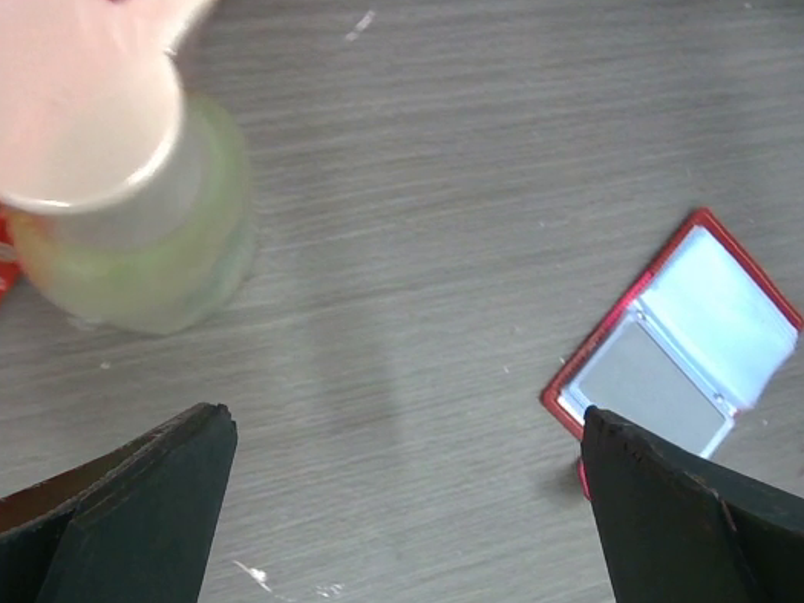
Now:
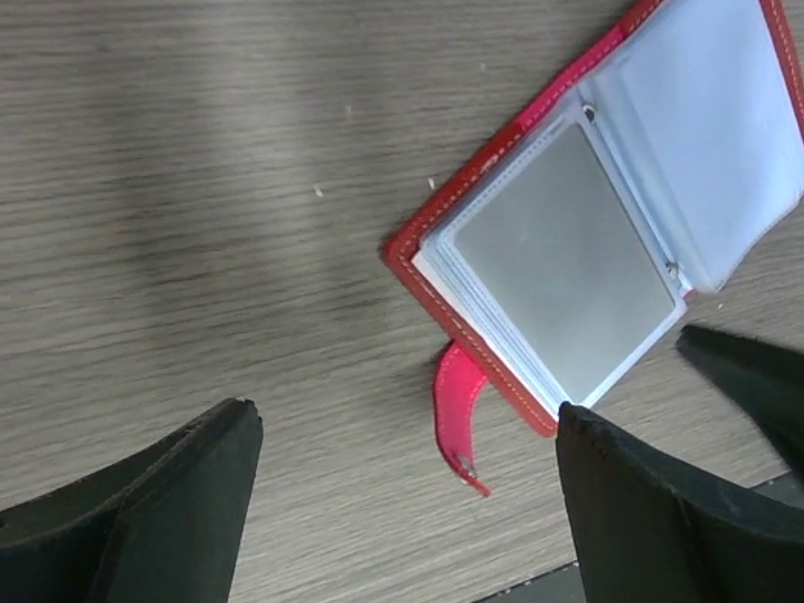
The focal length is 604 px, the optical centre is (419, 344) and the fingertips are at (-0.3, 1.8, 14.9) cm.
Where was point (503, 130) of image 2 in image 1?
[596, 329]
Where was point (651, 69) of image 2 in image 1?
[671, 289]
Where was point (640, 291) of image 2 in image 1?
[698, 413]
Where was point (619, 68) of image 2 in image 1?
[653, 291]
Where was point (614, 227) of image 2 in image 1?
[673, 376]
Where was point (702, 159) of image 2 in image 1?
[718, 332]
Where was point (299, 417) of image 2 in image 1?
[503, 495]
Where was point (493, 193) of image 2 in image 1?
[596, 360]
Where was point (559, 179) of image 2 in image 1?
[633, 352]
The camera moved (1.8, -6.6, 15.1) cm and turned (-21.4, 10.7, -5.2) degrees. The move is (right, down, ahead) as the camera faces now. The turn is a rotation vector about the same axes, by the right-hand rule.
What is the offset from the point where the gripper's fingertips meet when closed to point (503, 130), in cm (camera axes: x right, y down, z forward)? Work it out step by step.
Match in image 1: (596, 329)
Lens distortion: small
Corrected for the turn = (596, 329) rotated by (21.4, -10.7, 5.2) degrees = (498, 107)
Shift in y = 107 - 130 = -23 px
Pixels from centre = 107 - 344 = -237 px
Depth = (focal length · move down - pixels from centre · move ahead) / shift = (604 · (-6.6) - (-237) · 15.1) / (-23) = (-3986.4 - (-3578.7)) / (-23) = -407.7 / (-23) = 17.7 cm
Right of the camera = (x - centre x) · depth / focal length = (503 - 419) · 17.7 / 604 = 2.5 cm
Down from the camera = (y - centre y) · depth / focal length = (130 - 344) · 17.7 / 604 = -6.3 cm
Offset = (right, down, depth) - fingertips = (2.5, -6.3, 17.7) - (-0.3, 1.8, 14.9) = (2.8, -8.1, 2.8) cm
Between the fingers? no
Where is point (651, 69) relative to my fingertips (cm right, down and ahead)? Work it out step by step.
Match in image 1: (671, 289)
Lens distortion: small
Corrected for the turn = (671, 289) rotated by (21.4, -10.7, 5.2) degrees = (579, 73)
Shift in x = 579 - 651 = -72 px
Pixels from centre = 579 - 419 = 160 px
Depth = (focal length · move right - pixels from centre · move ahead) / shift = (604 · 1.8 - 160 · 15.1) / (-72) = (1087.2 - 2416) / (-72) = -1328.8 / (-72) = 18.5 cm
Right of the camera = (x - centre x) · depth / focal length = (651 - 419) · 18.5 / 604 = 7.1 cm
Down from the camera = (y - centre y) · depth / focal length = (69 - 344) · 18.5 / 604 = -8.4 cm
Offset = (right, down, depth) - fingertips = (7.1, -8.4, 18.5) - (-0.3, 1.8, 14.9) = (7.4, -10.2, 3.6) cm
Between the fingers? no
